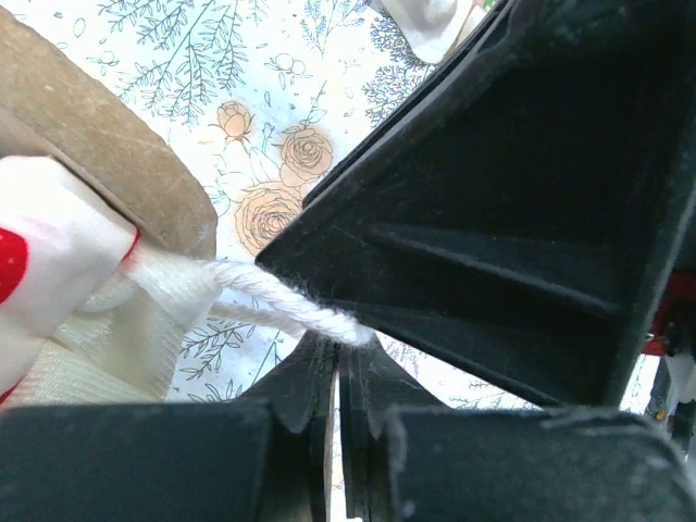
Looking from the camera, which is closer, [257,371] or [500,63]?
[500,63]

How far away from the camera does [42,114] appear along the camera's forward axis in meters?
0.07

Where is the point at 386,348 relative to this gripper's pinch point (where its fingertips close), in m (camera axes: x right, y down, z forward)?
(0.020, 0.023, 0.083)

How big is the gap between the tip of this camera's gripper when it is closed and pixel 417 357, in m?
0.10

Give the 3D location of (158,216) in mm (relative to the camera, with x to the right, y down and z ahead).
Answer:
(-33, -8, 81)

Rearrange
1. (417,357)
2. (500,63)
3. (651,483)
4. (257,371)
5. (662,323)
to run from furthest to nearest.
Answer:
(417,357) > (257,371) > (662,323) > (500,63) > (651,483)

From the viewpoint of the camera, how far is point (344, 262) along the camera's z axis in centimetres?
10.0

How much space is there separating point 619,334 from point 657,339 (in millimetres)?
17

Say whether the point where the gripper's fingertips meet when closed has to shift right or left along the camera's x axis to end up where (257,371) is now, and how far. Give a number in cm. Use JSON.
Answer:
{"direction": "left", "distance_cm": 4.0}

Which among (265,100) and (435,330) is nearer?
(435,330)

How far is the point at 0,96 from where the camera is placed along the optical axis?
0.07 meters

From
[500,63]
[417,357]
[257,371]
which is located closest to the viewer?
[500,63]

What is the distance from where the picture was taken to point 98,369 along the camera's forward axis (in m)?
0.09

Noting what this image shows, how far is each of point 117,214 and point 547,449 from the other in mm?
74

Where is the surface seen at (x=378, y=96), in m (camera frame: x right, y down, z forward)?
(0.017, -0.092, 0.260)

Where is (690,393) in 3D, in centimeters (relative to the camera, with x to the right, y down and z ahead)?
(5.5, 2.1, 7.4)

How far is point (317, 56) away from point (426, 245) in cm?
20.1

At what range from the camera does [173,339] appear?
97mm

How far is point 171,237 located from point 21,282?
0.079 ft

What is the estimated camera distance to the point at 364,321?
107 millimetres

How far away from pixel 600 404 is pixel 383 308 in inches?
1.80

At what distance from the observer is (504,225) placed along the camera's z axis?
85mm

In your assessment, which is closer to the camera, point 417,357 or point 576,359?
point 576,359

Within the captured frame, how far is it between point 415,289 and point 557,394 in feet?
0.11

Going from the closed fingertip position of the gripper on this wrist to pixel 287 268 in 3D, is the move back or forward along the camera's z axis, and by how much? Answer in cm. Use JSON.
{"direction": "back", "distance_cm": 4.4}

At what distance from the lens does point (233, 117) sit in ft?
0.77

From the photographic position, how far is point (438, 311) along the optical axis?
0.10 m
